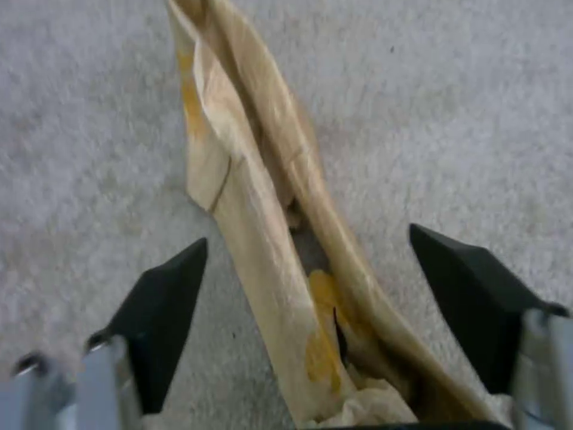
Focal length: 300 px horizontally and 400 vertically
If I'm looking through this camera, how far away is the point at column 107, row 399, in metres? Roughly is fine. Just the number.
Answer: 0.07
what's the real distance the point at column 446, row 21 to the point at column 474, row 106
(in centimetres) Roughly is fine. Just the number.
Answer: 6
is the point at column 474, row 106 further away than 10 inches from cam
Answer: no
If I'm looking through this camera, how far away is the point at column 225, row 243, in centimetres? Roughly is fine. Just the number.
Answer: 16
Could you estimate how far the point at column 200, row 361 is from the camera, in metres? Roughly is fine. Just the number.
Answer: 0.14
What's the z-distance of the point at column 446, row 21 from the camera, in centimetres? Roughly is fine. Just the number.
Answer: 23
